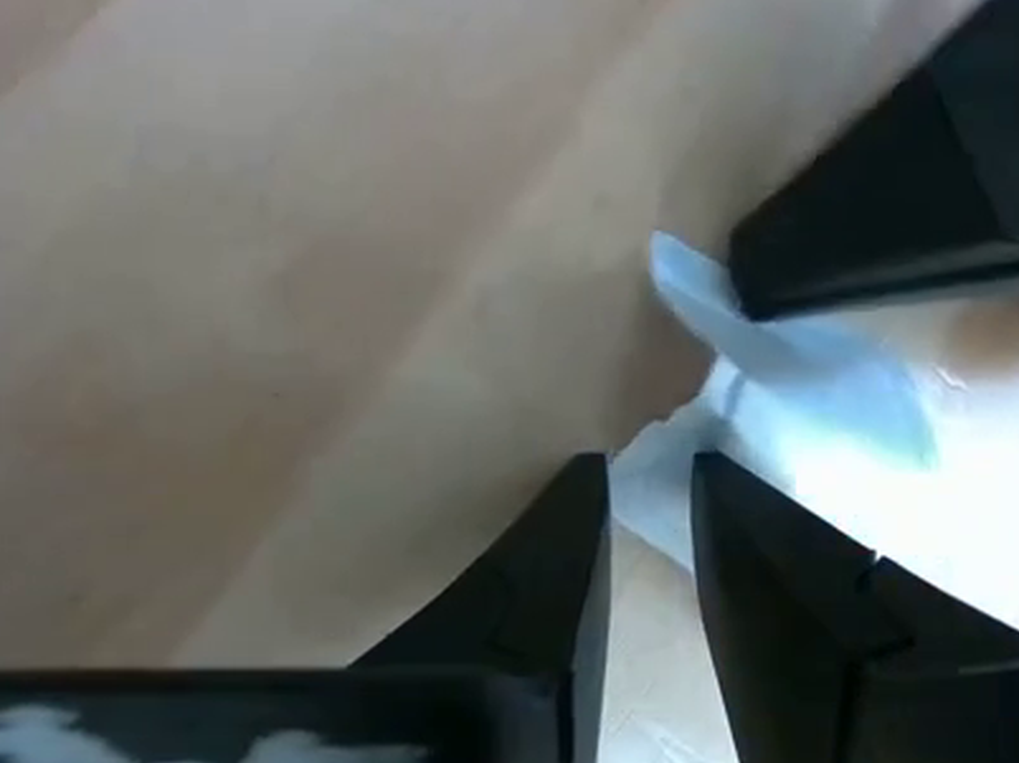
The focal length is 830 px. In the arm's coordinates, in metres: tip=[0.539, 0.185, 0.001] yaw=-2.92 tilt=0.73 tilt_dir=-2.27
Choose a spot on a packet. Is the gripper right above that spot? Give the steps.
Packet: at (665, 444)
Where the gripper would land: (641, 497)
Gap right in the picture ≈ 0.004 m
Gap up in the picture ≈ 0.007 m
Picture right, in the arm's axes = (cos(yaw), sin(yaw)) = (cos(-2.92), sin(-2.92)) = (-0.976, -0.220)
Picture up, in the arm's axes = (-sin(yaw), cos(yaw)) = (0.220, -0.976)
Move = gap right × picture right + gap up × picture up = 0.004 × (-0.976, -0.220) + 0.007 × (0.220, -0.976) = (-0.002, -0.008) m
Goal = tip + move = (0.539, 0.185) + (-0.002, -0.008) = (0.537, 0.177) m
Length of the move = √((-0.002)² + (-0.008)²) = 0.008 m
Lined up (within 0.02 m)? 0.008 < 0.02, so yes
